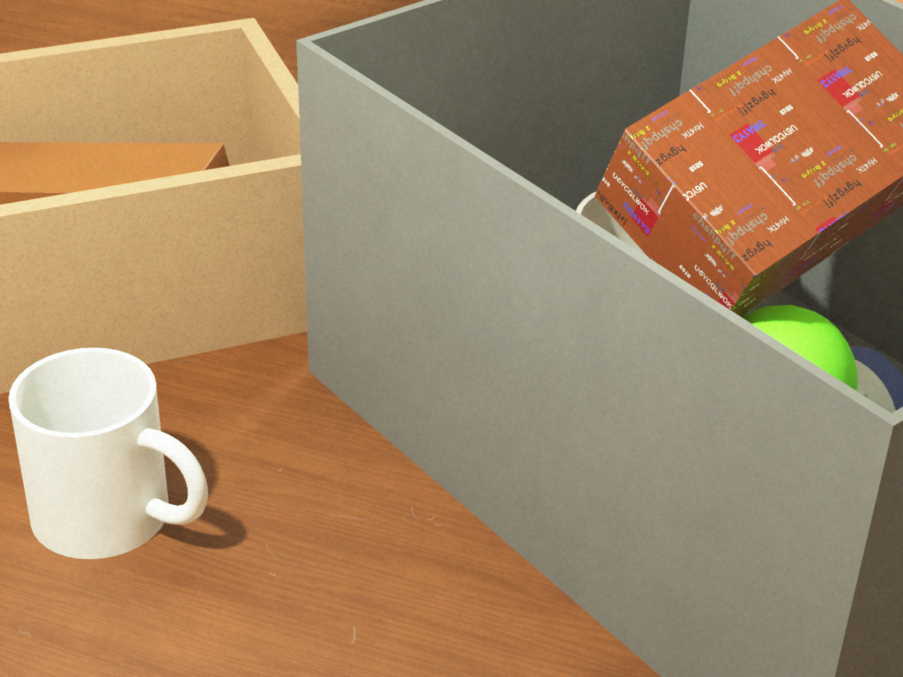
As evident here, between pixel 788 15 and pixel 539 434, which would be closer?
pixel 539 434

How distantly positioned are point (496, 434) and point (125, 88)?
1.344 feet

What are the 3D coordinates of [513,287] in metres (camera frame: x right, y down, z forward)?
(0.030, -0.024, 0.784)

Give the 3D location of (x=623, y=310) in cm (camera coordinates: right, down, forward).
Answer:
(7.6, -1.2, 72.1)

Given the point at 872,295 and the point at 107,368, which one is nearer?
the point at 107,368

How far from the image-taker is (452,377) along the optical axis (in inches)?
33.85

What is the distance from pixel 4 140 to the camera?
1.085 m

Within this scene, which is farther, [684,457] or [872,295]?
[872,295]

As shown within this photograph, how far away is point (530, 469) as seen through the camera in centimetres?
83.1

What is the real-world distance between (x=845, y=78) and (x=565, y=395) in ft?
0.736

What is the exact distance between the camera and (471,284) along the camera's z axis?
2.666 ft

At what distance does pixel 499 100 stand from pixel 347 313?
0.162 meters

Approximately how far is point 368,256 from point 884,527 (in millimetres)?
340

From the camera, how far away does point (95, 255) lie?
37.03 inches

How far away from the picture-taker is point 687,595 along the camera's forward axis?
0.760m

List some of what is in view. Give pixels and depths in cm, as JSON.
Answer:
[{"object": "mug", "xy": [101, 468], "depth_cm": 82.6}]

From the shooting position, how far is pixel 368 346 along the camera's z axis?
92.2 cm

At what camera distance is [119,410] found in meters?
0.889
